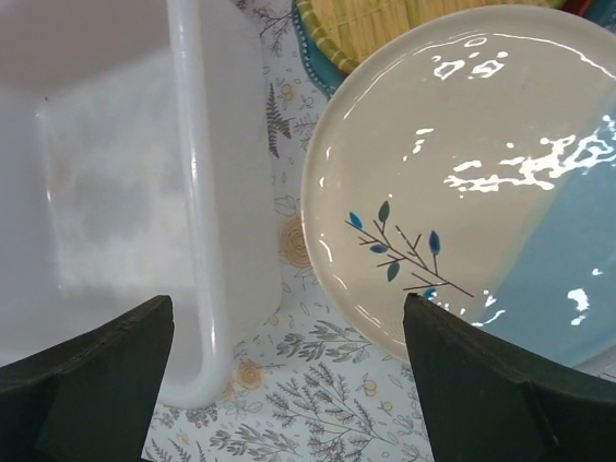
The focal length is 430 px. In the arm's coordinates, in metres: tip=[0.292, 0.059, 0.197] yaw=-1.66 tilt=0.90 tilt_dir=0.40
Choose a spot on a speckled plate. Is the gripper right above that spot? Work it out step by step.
Speckled plate: pixel (472, 173)
Going straight down, the gripper lands at: (405, 259)
Gap right in the image ≈ 0.036 m
Gap up in the image ≈ 0.052 m
Image right, in the arm's axes = (cos(yaw), sin(yaw)) = (cos(-1.66), sin(-1.66)) = (-0.089, -0.996)
Image up, in the arm's axes = (-sin(yaw), cos(yaw)) = (0.996, -0.089)
Move = gap right × image right + gap up × image up = 0.036 × (-0.089, -0.996) + 0.052 × (0.996, -0.089) = (0.049, -0.040) m
Target = tip + move = (0.292, 0.059) + (0.049, -0.040) = (0.341, 0.019) m
Distance to move = √(0.049² + (-0.040)²) = 0.063 m
Lined up (within 0.02 m)? 0.063 ≥ 0.02, so no
